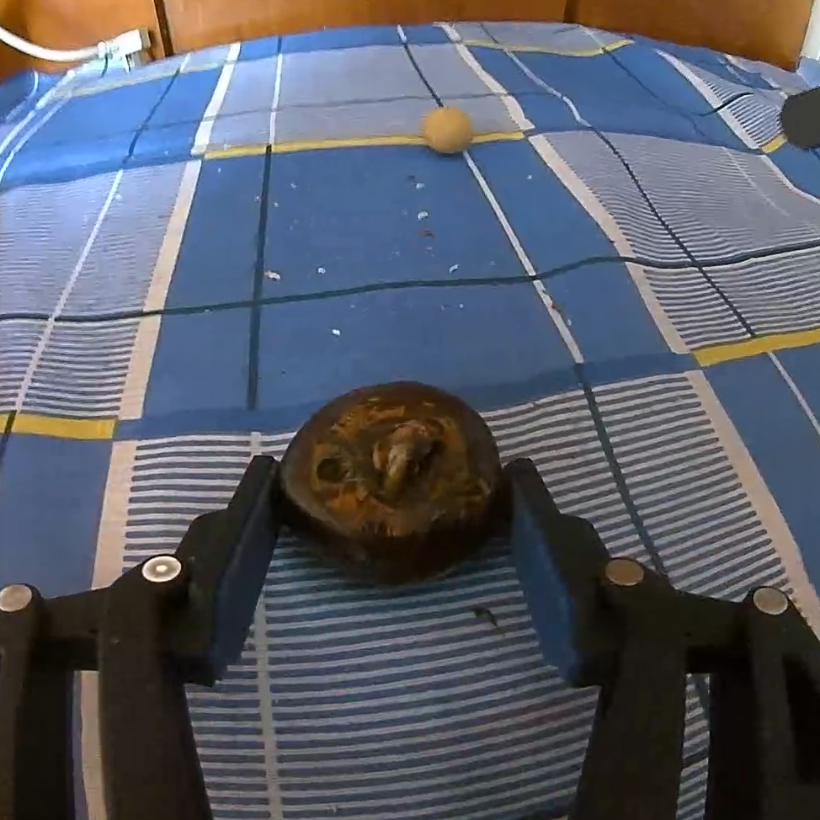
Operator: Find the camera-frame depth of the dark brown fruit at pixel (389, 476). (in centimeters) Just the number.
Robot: 9.8
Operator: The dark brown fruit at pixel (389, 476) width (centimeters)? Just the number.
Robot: 4.5
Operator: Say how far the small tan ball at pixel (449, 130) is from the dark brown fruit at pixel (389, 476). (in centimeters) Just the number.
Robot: 18.1
